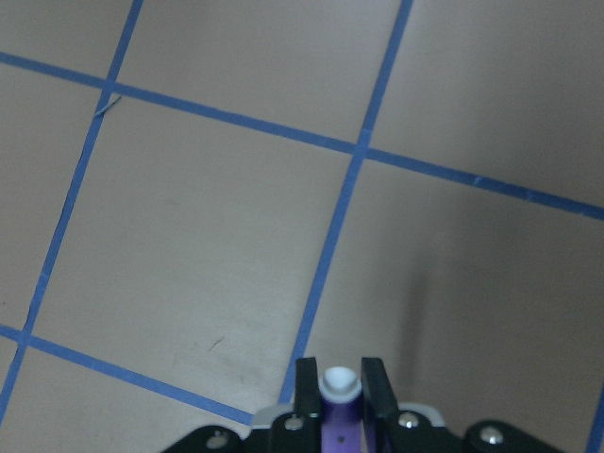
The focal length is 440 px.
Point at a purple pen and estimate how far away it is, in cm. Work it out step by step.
Pixel: (338, 384)
Edge pixels: (323, 409), (360, 409)
Size in the image = 360 - 323 = 37 px
Actual size ~ 1.1 cm
Depth = focal length * actual size / size in the image = 440 * 1.1 / 37 = 13.1 cm
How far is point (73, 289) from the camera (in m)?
0.393
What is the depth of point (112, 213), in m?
0.395
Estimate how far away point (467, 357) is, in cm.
35.0
